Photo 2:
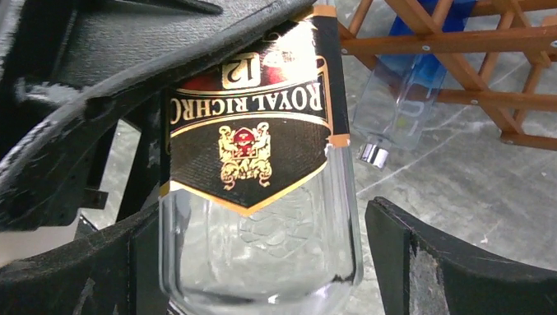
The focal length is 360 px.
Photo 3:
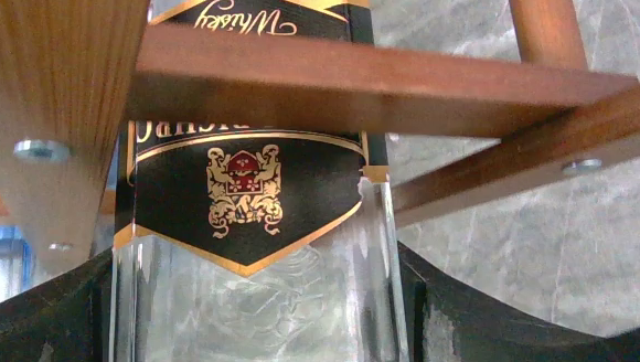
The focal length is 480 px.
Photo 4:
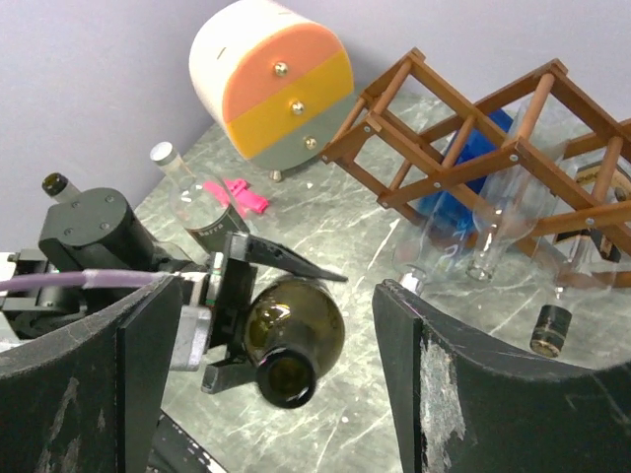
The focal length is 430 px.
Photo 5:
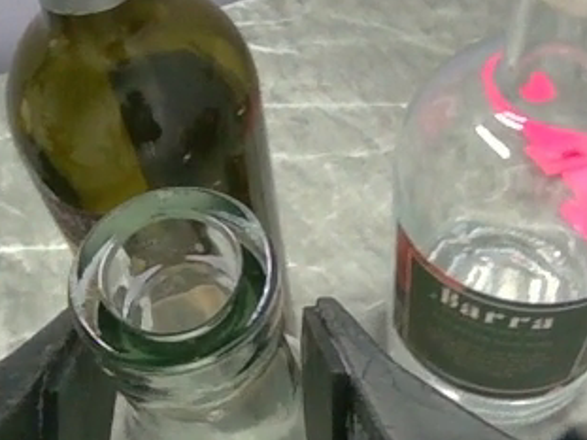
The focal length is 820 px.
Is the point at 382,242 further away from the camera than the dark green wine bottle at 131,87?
yes
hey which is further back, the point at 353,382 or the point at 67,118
Probably the point at 67,118.
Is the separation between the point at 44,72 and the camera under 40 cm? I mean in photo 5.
yes
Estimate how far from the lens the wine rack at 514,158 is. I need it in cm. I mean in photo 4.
Estimated at 41.1 cm.
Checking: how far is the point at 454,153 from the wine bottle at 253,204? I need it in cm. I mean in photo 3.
roughly 12.0 cm
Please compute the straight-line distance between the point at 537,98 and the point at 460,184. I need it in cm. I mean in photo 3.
It comes to 3.6 cm.
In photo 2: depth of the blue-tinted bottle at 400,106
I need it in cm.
42.0 cm.
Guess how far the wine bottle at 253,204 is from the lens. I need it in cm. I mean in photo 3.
It's 10.1 cm away.
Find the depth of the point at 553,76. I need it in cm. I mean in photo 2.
The depth is 45.6 cm.
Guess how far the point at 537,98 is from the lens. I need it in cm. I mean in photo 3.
That's 9.6 cm.
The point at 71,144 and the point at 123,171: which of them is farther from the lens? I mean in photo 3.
I think the point at 123,171.
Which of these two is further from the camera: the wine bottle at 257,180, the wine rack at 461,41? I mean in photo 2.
The wine rack, by depth.
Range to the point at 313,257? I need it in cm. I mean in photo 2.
About 10.6 cm.
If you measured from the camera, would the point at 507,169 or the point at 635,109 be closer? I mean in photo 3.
That would be the point at 635,109.
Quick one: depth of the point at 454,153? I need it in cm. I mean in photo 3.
It's 19.9 cm away.
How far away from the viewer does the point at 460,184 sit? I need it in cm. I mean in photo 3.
Estimated at 12.7 cm.
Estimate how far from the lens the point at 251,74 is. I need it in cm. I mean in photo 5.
Roughly 23.4 cm.
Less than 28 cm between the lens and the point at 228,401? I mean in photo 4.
no
